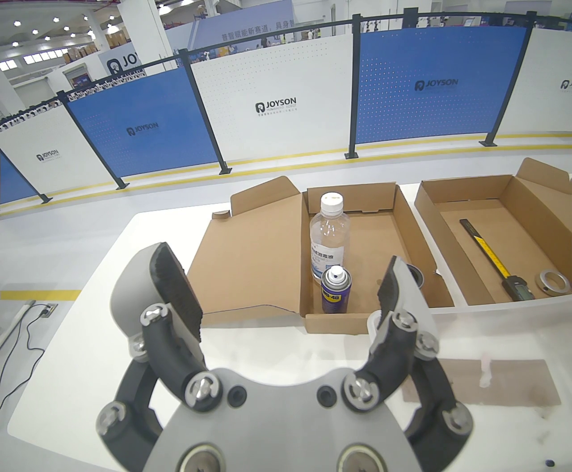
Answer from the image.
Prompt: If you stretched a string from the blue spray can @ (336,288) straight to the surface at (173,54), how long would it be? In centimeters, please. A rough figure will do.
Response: 275 cm

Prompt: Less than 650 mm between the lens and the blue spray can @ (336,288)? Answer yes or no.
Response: yes

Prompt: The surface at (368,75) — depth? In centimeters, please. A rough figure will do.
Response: 184 cm

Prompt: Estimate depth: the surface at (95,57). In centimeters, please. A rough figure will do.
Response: 207 cm

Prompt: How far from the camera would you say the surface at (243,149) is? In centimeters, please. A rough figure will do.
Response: 242 cm

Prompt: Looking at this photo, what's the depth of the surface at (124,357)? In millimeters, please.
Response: 373 mm

